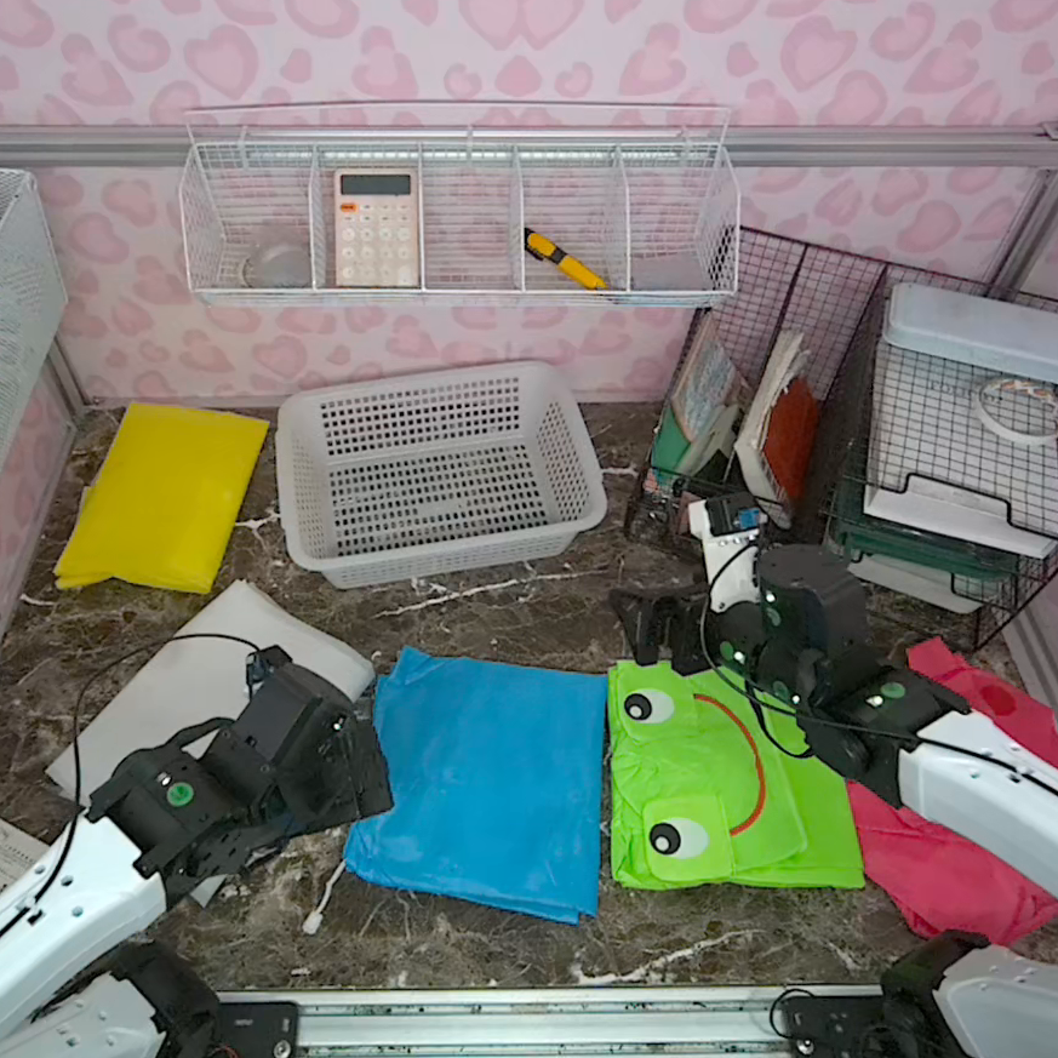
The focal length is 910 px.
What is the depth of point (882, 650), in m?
0.99
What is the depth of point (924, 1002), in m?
0.65
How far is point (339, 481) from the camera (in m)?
1.15
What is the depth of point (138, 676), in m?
0.93
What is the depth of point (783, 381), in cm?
107.9
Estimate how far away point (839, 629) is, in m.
0.62
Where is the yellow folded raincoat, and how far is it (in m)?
(164, 508), 1.118 m
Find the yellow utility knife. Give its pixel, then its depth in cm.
(538, 245), 99.7 cm
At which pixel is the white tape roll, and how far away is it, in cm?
(995, 385), 94.9 cm
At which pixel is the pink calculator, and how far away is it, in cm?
(376, 212), 95.3 cm
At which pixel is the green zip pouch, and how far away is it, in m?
(848, 536), 0.959 m
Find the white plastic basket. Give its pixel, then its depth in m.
(404, 475), 1.147 m
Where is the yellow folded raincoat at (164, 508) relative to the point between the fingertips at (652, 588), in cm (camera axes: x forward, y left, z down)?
28.2, 54.3, -6.3
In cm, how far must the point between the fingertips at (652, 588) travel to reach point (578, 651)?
18.7
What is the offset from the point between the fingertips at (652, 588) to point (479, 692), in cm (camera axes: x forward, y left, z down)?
8.9, 15.8, 11.7
